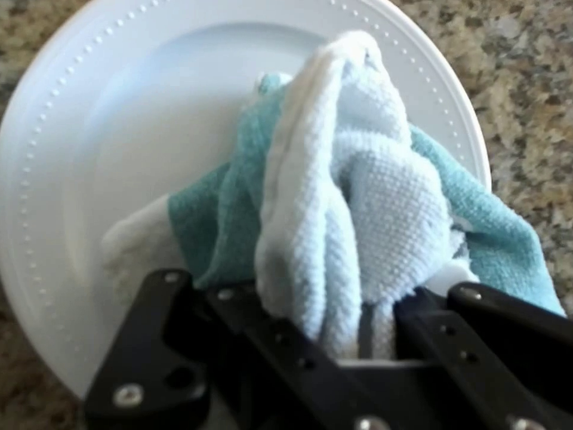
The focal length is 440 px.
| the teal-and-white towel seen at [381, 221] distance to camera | 11.6 cm |
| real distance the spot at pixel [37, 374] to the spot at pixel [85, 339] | 2.7 cm |
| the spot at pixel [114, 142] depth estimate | 16.1 cm |
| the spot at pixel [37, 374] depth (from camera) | 16.0 cm |
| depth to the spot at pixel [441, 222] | 11.9 cm |
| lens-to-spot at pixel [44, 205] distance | 15.1 cm |
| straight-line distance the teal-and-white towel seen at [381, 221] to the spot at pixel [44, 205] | 11.6 cm |
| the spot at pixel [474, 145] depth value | 18.1 cm |
